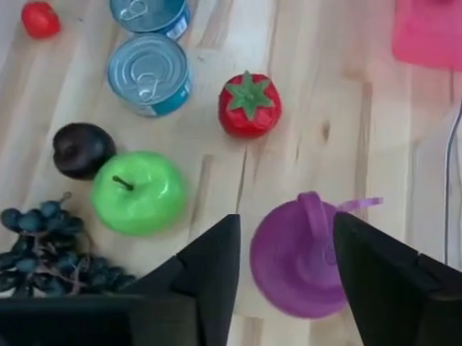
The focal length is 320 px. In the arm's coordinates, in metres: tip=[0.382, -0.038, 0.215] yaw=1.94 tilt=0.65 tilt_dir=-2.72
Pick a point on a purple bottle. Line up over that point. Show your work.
Purple bottle: at (291, 253)
Where the gripper would land: (289, 241)
Error right in the picture ≈ 0.001 m
Error up in the picture ≈ -0.005 m
Picture right, in the arm's axes = (cos(yaw), sin(yaw)) = (cos(1.94), sin(1.94)) = (-0.361, 0.933)
Picture up, in the arm's axes = (-sin(yaw), cos(yaw)) = (-0.933, -0.361)
Move = error right × picture right + error up × picture up = 0.001 × (-0.361, 0.933) + (-0.005) × (-0.933, -0.361) = (0.004, 0.003) m
New position = tip + move = (0.382, -0.038) + (0.004, 0.003) = (0.386, -0.035) m
Length of the move = √(0.004² + 0.003²) = 0.005 m
Lined up already (within 0.02 m)? 0.005 < 0.02, so yes
